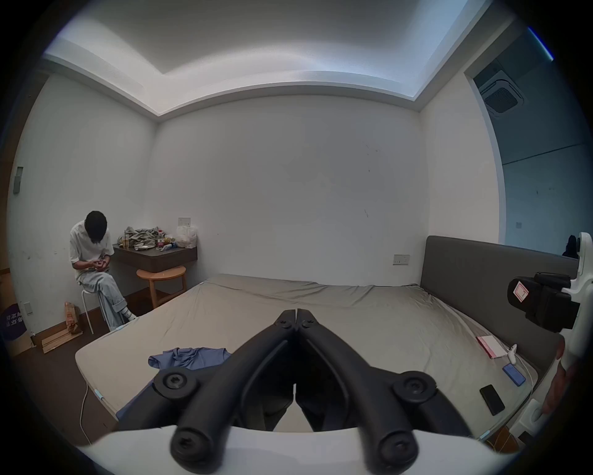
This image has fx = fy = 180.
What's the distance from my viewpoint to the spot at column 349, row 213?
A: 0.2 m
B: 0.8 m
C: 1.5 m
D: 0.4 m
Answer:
C
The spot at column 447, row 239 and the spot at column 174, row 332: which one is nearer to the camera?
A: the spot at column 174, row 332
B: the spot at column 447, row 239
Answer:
A
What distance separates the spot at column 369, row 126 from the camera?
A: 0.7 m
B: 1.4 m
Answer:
B
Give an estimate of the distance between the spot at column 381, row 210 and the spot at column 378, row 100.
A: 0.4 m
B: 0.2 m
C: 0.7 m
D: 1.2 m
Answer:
D
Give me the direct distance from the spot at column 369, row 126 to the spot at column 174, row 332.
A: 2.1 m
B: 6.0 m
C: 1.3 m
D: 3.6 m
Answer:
A
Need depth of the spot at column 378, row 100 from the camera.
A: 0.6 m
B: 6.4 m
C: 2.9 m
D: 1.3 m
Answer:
D
